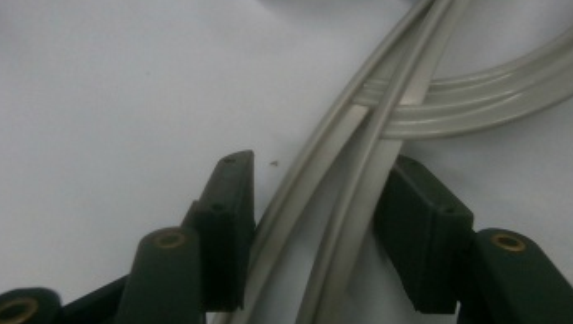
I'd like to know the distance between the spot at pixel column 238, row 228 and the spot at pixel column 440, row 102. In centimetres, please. 7.2
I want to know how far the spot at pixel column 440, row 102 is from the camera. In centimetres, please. 10.7
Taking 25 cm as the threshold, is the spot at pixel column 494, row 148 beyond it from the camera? no
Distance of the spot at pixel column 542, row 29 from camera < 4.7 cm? no
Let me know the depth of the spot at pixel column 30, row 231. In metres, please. 0.135
